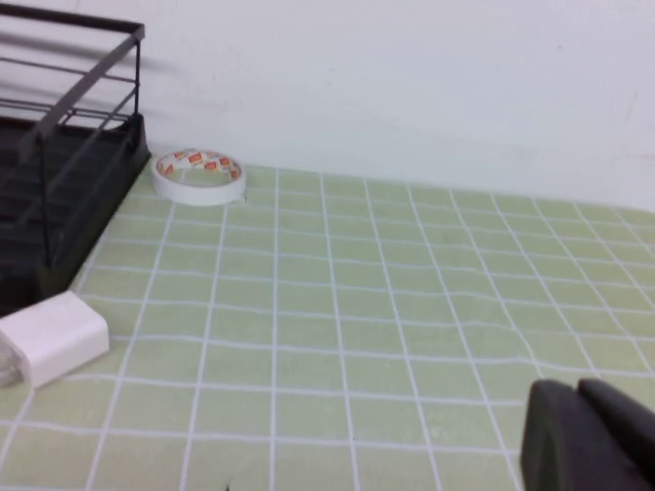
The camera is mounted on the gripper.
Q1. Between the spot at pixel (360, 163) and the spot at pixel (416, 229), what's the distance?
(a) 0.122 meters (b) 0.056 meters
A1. (a)

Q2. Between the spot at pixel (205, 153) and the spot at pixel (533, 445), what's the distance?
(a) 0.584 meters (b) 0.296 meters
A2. (a)

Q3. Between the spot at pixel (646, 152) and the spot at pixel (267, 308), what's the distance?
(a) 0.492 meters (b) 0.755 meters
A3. (a)

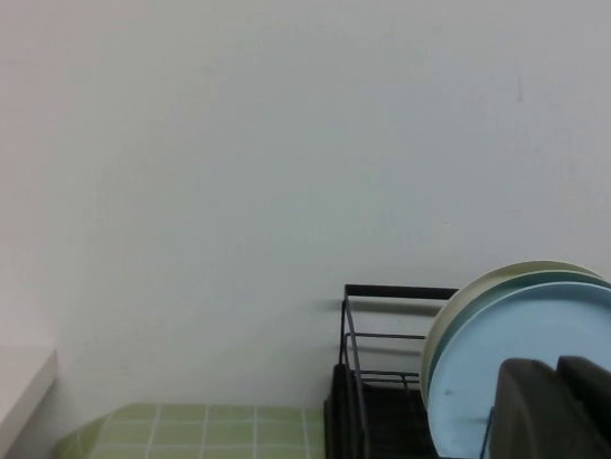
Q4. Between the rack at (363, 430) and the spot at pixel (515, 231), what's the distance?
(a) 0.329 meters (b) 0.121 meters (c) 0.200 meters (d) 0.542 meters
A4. (a)

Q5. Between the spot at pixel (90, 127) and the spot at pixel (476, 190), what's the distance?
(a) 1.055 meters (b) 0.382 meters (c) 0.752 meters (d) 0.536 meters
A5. (b)

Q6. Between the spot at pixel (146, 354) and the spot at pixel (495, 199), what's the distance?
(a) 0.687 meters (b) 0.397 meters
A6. (b)

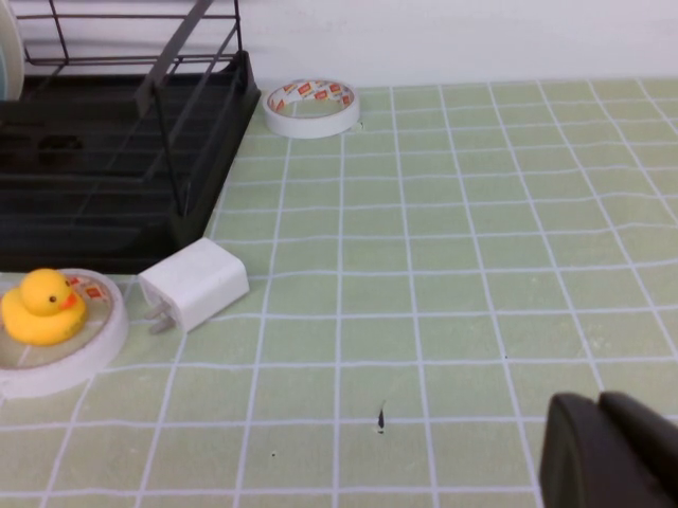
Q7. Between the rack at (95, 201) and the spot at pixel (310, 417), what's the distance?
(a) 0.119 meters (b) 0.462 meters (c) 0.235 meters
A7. (c)

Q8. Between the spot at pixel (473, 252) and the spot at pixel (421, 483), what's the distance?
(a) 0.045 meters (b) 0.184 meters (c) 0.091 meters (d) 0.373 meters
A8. (b)

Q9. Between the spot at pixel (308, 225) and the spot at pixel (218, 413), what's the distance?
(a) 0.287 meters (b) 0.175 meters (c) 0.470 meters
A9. (b)

